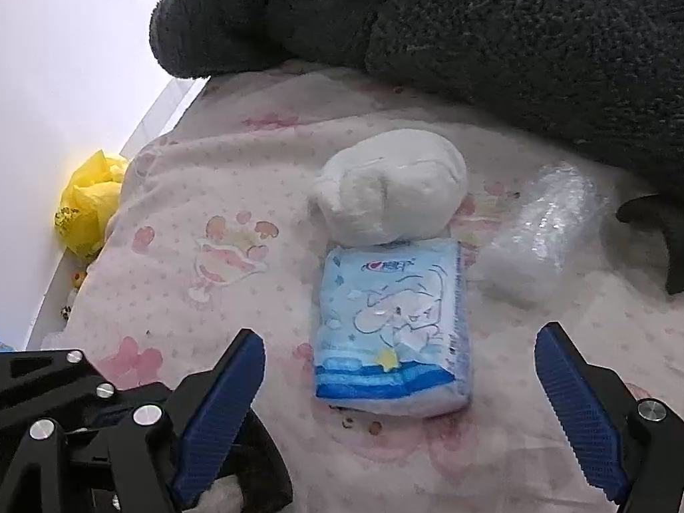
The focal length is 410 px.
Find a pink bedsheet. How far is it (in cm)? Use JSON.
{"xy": [633, 349], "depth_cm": 13.3}
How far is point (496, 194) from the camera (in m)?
0.197
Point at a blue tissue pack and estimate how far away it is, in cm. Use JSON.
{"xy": [394, 329], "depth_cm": 14.8}
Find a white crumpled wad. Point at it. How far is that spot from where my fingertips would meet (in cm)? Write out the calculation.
Where the fingertips would meet: at (403, 332), depth ≈ 12.9 cm
White crumpled wad: at (390, 186), depth ≈ 16.7 cm
Ahead = object depth - fingertip depth = 16.7 - 12.9 = 3.8 cm
Right of the fingertips ≈ -0.5 cm
Down from the fingertips ≈ -5.0 cm
Distance = √(ahead² + right² + down²) = √(3.8² + (-0.5)² + (-5.0)²) = 6.3 cm
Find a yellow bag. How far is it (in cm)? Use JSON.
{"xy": [88, 203], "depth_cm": 86.1}
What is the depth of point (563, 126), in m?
0.188
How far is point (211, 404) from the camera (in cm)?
7.8
